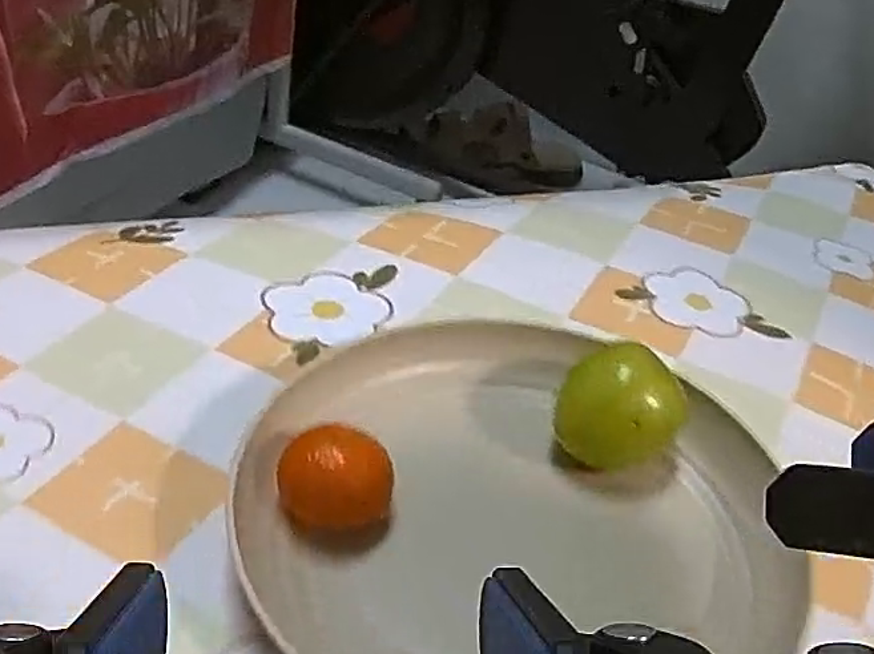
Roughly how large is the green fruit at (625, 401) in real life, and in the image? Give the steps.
Actual span ≈ 4.8 cm
Endpoints: (571, 456), (664, 363)
Span in pixels = sqrt((664 - 571)^2 + (456 - 363)^2) = 132 px
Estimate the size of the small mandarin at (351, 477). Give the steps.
Actual span ≈ 3.8 cm
Endpoints: (276, 477), (393, 477)
Span in pixels = 393 - 276 = 117 px
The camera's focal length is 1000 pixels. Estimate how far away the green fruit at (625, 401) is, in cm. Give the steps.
Depth = focal length * actual span / span in pixels = 1000 * 4.8 / 132 = 36.4 cm
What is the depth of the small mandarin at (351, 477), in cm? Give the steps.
Depth = focal length * actual span / span in pixels = 1000 * 3.8 / 117 = 32.5 cm
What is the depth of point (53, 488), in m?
0.34
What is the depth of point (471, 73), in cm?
135.5
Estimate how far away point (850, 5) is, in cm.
124.1
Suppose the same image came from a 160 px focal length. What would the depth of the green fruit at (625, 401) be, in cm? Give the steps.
Depth = focal length * actual span / span in pixels = 160 * 4.8 / 132 = 5.8 cm
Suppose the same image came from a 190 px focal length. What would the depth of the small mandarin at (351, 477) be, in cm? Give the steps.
Depth = focal length * actual span / span in pixels = 190 * 3.8 / 117 = 6.2 cm
